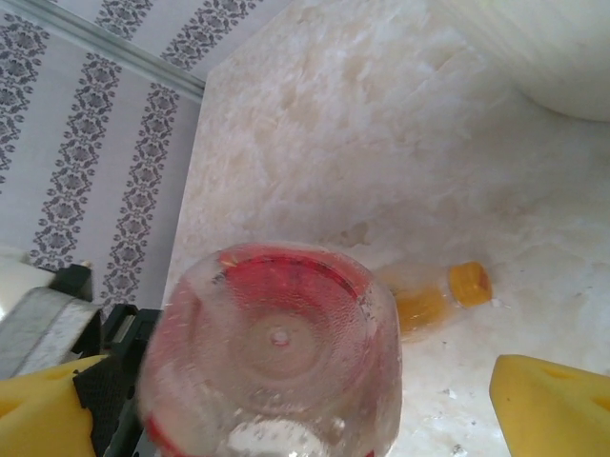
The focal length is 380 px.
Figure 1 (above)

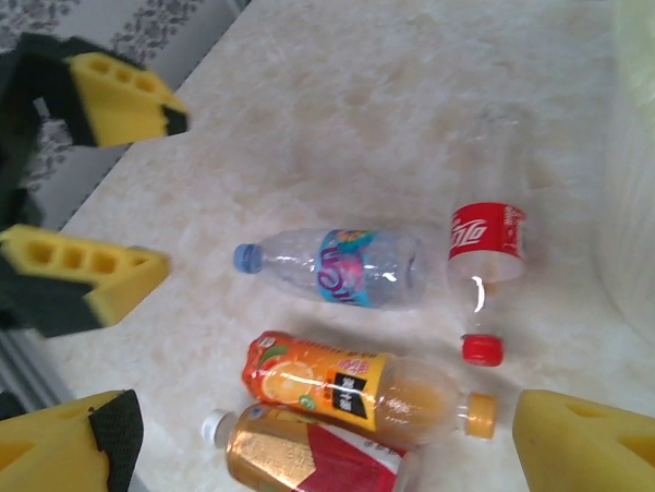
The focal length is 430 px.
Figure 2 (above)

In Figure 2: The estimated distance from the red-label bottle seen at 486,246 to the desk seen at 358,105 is 29.5 cm.
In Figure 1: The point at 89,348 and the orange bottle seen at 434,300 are 24.6 cm apart.
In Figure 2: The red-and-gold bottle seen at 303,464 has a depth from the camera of 30.5 cm.
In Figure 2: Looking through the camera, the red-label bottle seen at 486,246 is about 33.6 cm away.
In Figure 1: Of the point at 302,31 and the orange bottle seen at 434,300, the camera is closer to the orange bottle seen at 434,300.
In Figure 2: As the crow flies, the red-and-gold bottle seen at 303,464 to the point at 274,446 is 2.7 cm.
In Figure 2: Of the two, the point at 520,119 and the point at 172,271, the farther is the point at 172,271.
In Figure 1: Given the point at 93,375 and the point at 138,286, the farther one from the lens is the point at 138,286.
